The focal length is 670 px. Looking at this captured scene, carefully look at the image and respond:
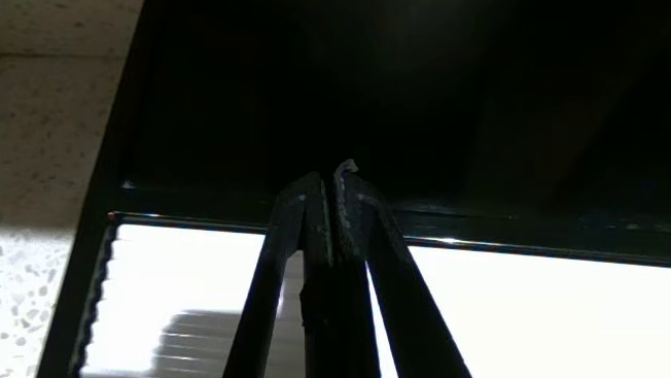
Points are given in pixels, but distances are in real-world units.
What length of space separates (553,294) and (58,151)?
0.623 feet

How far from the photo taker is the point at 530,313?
170 mm

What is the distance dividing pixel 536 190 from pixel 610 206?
0.063 ft

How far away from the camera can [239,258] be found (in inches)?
6.93

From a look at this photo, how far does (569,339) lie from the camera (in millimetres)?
166

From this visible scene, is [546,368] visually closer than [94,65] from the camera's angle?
Yes

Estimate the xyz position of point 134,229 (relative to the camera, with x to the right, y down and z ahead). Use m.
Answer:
(-0.056, 0.011, 0.179)

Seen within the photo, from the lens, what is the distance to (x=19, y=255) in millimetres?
236

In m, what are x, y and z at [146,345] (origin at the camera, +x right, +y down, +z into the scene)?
(-0.048, 0.039, 0.162)

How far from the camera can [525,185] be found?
186 mm

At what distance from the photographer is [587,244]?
0.18 meters

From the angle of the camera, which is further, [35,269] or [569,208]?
[35,269]

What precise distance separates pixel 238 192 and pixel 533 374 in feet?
0.29

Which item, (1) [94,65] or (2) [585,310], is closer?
(2) [585,310]

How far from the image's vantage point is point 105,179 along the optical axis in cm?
18.6

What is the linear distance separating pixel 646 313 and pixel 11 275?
0.20 m

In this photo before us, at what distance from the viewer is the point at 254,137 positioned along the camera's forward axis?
195 millimetres

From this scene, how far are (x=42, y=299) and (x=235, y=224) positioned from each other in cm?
9.8

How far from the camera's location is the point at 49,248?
0.784 feet

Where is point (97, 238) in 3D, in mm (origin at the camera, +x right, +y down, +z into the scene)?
(-65, 13, 175)
